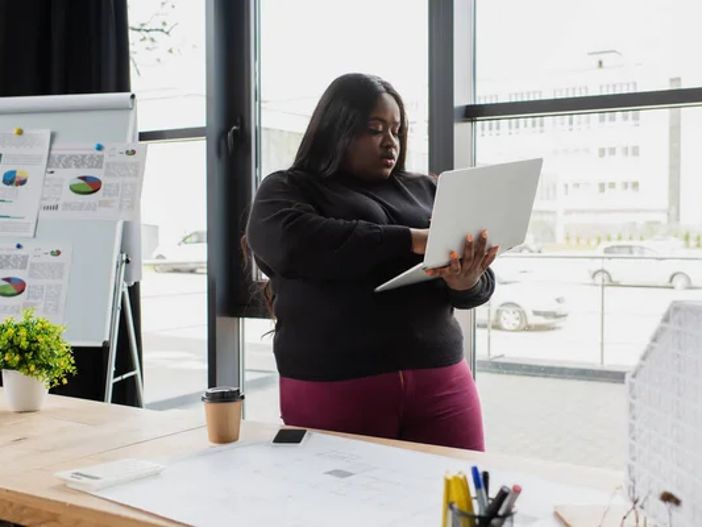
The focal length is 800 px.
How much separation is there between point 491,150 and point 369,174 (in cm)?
103

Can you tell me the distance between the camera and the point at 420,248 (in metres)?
1.71

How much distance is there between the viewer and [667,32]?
2494 millimetres

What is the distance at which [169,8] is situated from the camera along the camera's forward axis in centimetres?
350

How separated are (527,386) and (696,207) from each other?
822mm

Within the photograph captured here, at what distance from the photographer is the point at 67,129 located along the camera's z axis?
123 inches

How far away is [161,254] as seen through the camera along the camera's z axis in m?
3.49

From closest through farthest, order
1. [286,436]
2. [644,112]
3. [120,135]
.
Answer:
[286,436] → [644,112] → [120,135]

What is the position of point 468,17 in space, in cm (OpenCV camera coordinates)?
(41, -86, 278)

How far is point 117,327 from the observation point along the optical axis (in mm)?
3150

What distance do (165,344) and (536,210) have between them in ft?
5.73

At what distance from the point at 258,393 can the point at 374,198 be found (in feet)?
5.57

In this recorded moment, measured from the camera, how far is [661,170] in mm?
2509

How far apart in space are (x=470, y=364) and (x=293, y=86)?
1.31 metres

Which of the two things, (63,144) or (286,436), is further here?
(63,144)

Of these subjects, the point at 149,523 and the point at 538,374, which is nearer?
the point at 149,523

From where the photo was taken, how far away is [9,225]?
3085mm

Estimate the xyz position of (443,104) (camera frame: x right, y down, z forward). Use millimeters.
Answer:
(316, -545, 2725)

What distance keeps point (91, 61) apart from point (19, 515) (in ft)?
8.38

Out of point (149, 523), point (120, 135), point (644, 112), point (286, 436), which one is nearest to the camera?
point (149, 523)

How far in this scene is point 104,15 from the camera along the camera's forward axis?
333 cm

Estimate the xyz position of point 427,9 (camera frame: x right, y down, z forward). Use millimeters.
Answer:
(272, -903, 2829)

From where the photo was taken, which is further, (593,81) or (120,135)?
(120,135)
